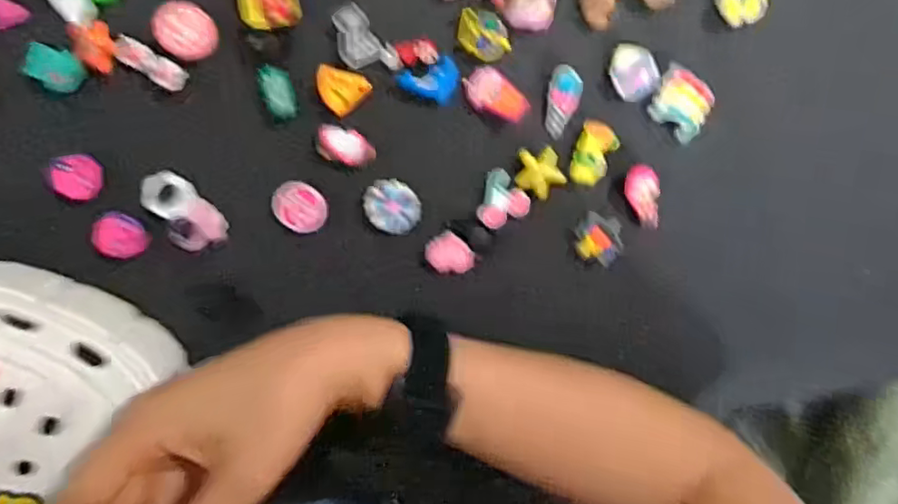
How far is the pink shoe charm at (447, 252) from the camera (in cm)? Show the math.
Opposite edges: (423, 254), (475, 254)
Actual size ≈ 2.9 cm
Apparent size = 475 − 423 = 52 px
Focal length ≈ 600 px
Distance = focal length × actual size / apparent size = 600 × 2.9 / 52 = 33.5 cm
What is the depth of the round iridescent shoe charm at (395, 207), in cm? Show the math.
Opposite edges: (362, 206), (421, 206)
Actual size ≈ 3.3 cm
Apparent size = 421 − 362 = 59 px
Distance = focal length × actual size / apparent size = 600 × 3.3 / 59 = 33.6 cm
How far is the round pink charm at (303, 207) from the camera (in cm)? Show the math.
Opposite edges: (270, 207), (328, 207)
Actual size ≈ 3.1 cm
Apparent size = 328 − 270 = 58 px
Distance = focal length × actual size / apparent size = 600 × 3.1 / 58 = 32.1 cm
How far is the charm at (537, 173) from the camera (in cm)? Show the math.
Opposite edges: (545, 146), (545, 199)
Actual size ≈ 3.0 cm
Apparent size = 199 − 146 = 53 px
Distance = focal length × actual size / apparent size = 600 × 3.0 / 53 = 34.0 cm
